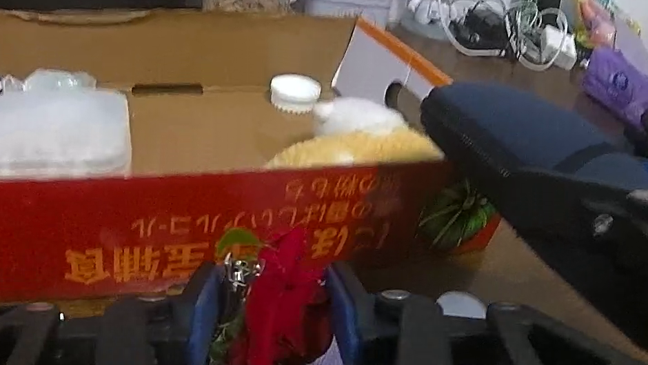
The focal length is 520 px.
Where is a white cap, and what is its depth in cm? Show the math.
Pixel: (291, 92)
Opposite edges: (270, 90), (319, 98)
Size in pixels = √((319 − 270)² + (98 − 90)²) = 50 px
True size ≈ 3.9 cm
Distance from the camera = focal length × true size / size in pixels = 520 × 3.9 / 50 = 40.6 cm
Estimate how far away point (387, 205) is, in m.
0.240
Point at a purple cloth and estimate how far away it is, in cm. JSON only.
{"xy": [613, 83], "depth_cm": 55.1}
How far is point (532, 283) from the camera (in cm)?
27.0
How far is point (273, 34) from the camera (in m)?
0.420
